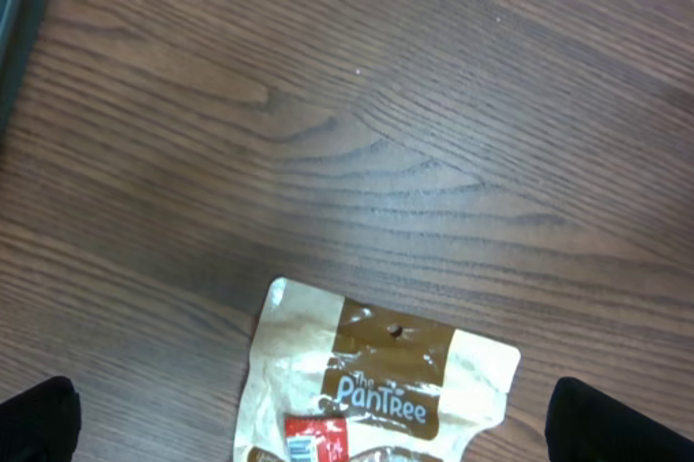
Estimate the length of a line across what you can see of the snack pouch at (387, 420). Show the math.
Actual span ≈ 13.5 cm
Endpoints: (247, 380), (466, 443)
Apparent span = √((466 − 247)² + (443 − 380)²) = 228 px
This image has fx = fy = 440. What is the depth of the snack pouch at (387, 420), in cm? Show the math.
Distance = focal length × actual span ÷ apparent span = 440 × 13.5 ÷ 228 = 26.1 cm
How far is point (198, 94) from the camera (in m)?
0.239
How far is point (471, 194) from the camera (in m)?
0.254
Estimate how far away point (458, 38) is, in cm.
24.1
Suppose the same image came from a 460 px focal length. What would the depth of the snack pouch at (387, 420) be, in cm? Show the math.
Distance = focal length × actual span ÷ apparent span = 460 × 13.5 ÷ 228 = 27.2 cm
